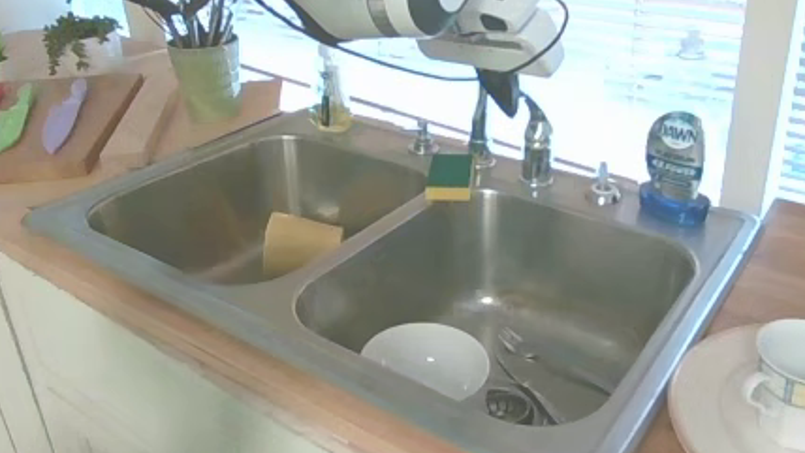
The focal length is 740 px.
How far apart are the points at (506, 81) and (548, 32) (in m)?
0.108
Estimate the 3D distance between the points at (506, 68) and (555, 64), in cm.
6.4
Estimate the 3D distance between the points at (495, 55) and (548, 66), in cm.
7.1
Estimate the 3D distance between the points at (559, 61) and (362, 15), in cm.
24.0
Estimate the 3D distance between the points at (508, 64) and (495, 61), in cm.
1.8
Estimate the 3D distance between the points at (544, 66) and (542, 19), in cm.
5.1
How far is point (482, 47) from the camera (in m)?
0.868
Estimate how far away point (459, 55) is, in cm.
90.6
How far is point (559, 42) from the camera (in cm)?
83.2
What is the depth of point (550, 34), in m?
0.818
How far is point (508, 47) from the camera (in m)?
0.843
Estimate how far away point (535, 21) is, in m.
0.808
